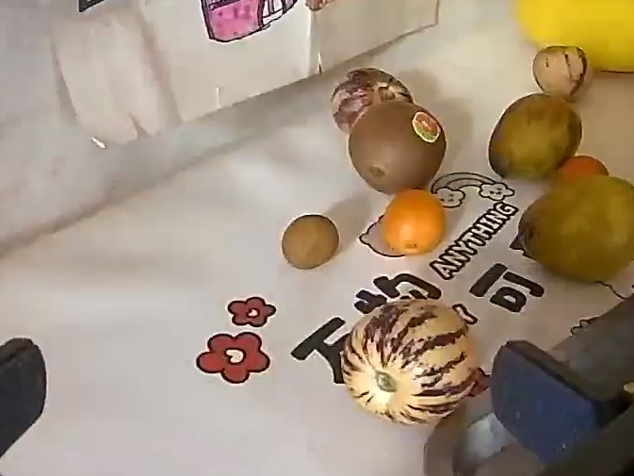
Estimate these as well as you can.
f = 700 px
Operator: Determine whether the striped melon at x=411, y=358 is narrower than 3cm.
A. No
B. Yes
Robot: A
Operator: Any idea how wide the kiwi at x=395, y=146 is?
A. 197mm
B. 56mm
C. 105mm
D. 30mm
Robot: B
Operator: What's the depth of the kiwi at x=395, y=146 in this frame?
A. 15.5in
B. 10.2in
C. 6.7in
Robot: A
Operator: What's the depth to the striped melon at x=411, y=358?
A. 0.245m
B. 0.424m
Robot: A
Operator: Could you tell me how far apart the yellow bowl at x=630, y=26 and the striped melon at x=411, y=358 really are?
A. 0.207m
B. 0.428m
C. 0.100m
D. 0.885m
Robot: B
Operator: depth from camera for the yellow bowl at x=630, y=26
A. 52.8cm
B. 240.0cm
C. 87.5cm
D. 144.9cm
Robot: A
